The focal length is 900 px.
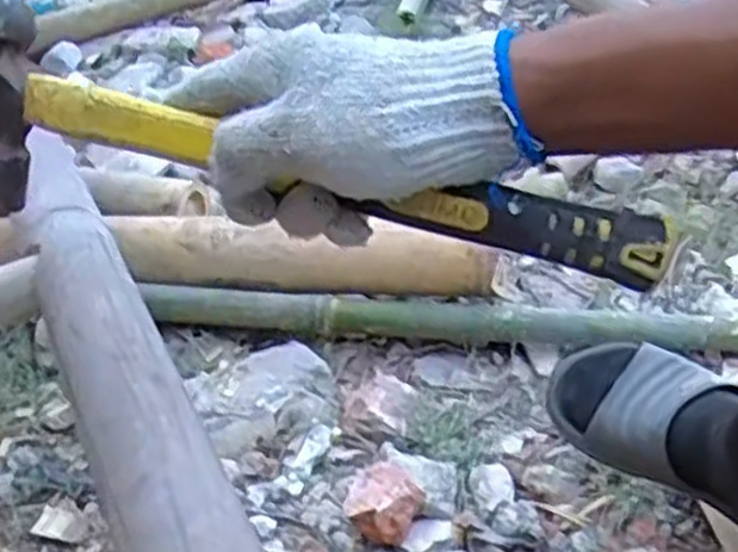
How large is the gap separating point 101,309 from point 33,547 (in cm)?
26.6

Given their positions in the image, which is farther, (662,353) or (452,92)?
(662,353)

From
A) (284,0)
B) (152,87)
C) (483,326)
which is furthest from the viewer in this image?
(284,0)

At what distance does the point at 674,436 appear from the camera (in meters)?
0.68

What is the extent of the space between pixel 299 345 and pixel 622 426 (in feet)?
1.13

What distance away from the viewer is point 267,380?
87.8 cm

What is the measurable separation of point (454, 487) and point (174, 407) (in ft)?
1.03

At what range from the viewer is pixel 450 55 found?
33.7 centimetres

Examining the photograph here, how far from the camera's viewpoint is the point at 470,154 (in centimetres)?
34.1

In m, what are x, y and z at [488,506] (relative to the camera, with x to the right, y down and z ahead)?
(0.101, 0.195, 0.766)

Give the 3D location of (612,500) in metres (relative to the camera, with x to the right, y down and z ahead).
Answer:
(0.204, 0.188, 0.756)

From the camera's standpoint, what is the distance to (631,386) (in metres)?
0.72

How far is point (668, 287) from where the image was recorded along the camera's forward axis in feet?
3.15

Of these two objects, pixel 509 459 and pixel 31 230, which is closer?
pixel 31 230

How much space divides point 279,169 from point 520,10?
4.401 feet

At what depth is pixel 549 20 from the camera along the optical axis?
1567 millimetres

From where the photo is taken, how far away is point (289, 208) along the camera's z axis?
38.1cm

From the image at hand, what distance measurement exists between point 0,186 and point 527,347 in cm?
60.2

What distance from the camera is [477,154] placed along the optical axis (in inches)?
13.43

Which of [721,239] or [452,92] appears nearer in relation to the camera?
[452,92]

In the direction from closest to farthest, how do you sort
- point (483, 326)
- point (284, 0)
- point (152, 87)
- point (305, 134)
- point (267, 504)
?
point (305, 134) < point (267, 504) < point (483, 326) < point (152, 87) < point (284, 0)

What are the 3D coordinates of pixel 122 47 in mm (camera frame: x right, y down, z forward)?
(-429, -398, 1569)

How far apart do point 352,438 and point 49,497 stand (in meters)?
0.27
